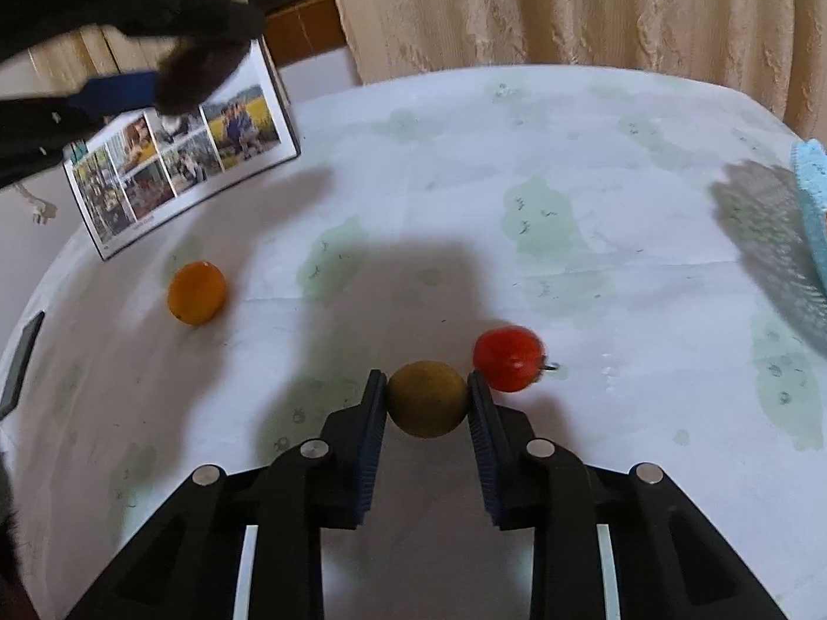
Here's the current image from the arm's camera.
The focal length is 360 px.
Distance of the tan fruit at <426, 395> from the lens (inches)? It's 4.3 in away.
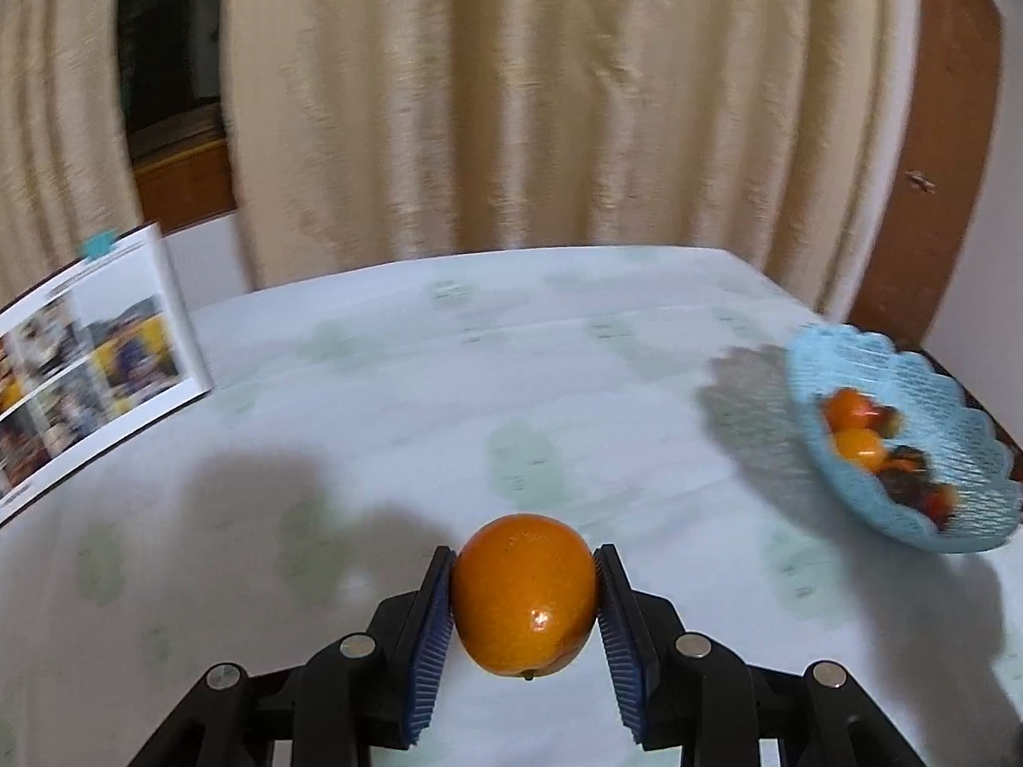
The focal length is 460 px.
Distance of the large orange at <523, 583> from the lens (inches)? It's 3.8 in away.
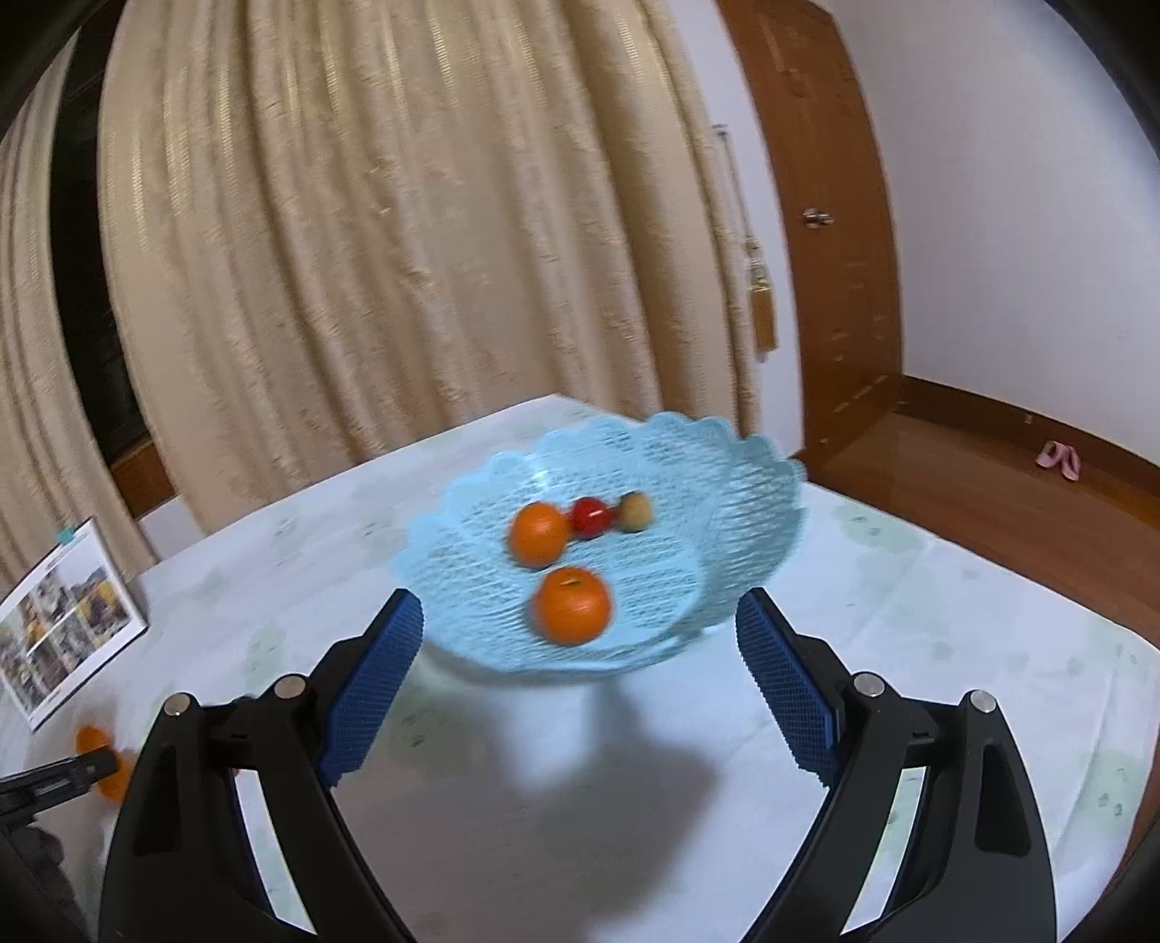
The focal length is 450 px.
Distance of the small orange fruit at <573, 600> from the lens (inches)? It's 7.9 in away.
